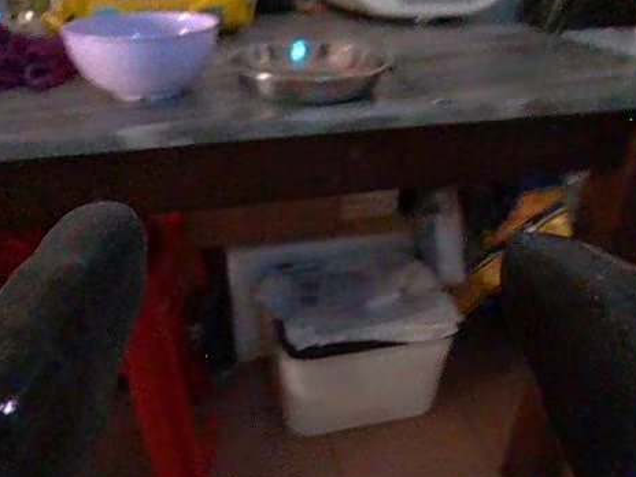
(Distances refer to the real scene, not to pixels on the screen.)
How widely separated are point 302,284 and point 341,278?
77mm

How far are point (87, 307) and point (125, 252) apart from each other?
0.060ft

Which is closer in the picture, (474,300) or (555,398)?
(555,398)

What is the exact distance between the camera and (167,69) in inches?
19.00

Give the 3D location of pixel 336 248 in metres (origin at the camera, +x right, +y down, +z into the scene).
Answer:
(0.034, 0.020, 1.107)

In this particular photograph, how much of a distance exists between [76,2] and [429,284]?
2.403ft

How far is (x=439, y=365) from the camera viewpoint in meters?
1.04

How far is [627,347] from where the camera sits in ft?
0.23

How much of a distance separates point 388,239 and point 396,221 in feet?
0.18

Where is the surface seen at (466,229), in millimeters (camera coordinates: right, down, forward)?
(295, -19, 1139)

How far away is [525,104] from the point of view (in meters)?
0.53

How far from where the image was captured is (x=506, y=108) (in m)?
0.52

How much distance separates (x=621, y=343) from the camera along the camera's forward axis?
72mm

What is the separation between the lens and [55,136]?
43.8cm

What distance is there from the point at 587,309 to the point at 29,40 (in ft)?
2.14

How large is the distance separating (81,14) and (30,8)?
1.043ft

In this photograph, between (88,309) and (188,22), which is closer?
(88,309)

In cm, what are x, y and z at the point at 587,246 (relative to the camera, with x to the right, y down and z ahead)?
(4.2, 0.1, 9.1)

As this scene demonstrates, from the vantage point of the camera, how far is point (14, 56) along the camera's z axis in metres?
0.56

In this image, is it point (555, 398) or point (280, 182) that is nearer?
point (555, 398)

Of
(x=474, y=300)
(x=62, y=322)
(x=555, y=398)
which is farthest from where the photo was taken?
(x=474, y=300)

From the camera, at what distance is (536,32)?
2.662 feet

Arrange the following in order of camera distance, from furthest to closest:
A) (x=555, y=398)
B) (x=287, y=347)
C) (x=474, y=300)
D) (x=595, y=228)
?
1. (x=474, y=300)
2. (x=287, y=347)
3. (x=595, y=228)
4. (x=555, y=398)
